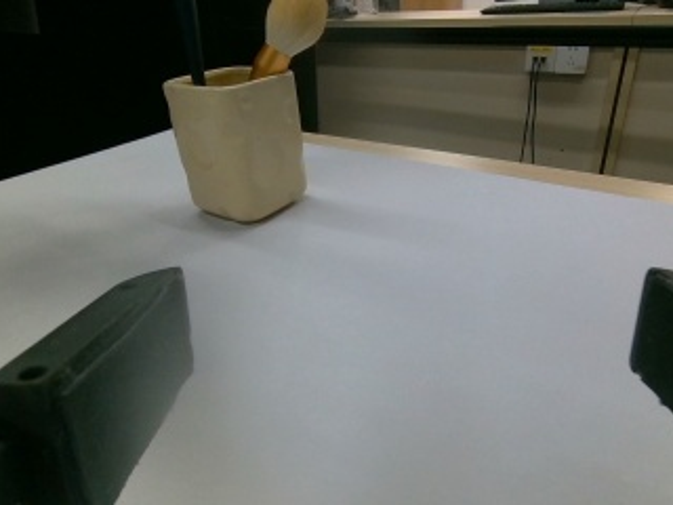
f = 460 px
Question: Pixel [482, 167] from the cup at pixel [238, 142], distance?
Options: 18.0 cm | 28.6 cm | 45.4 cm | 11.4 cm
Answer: 28.6 cm

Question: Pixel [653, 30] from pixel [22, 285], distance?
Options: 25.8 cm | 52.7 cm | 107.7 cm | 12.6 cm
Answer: 107.7 cm

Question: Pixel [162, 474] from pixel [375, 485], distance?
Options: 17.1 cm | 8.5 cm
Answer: 8.5 cm

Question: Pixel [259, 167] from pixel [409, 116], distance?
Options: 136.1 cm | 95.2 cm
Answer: 136.1 cm

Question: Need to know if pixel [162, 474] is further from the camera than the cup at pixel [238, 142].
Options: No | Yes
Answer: No

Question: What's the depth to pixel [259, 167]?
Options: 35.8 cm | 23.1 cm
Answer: 35.8 cm

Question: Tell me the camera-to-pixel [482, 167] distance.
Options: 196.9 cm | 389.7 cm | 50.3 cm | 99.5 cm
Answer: 50.3 cm

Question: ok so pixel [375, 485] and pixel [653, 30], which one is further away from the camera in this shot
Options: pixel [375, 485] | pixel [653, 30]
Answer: pixel [653, 30]

